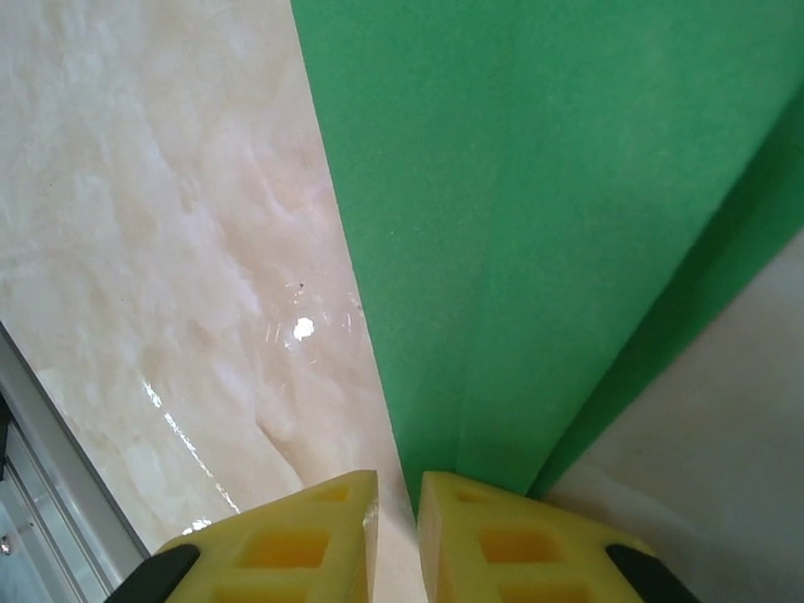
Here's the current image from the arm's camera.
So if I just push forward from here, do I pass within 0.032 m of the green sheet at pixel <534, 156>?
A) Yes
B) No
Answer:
B
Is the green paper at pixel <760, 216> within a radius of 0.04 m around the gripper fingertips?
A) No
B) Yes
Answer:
A
